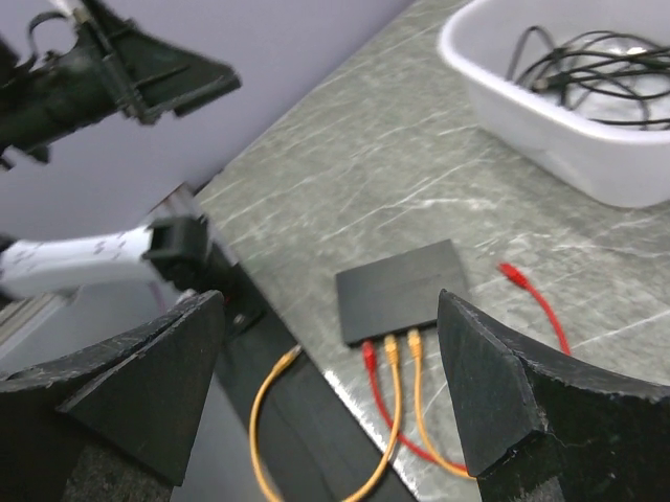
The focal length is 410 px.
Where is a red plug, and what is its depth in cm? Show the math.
Position in the image: (508, 269)
Edges: (501, 262), (527, 288)
Size in pixels = √((527 − 501)² + (288 − 262)²) = 37 px
Actual size ≈ 4.1 cm
Distance from the camera = focal length × actual size / size in pixels = 410 × 4.1 / 37 = 45.4 cm
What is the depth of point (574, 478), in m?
0.064
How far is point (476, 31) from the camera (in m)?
0.552
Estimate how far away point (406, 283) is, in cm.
50.6
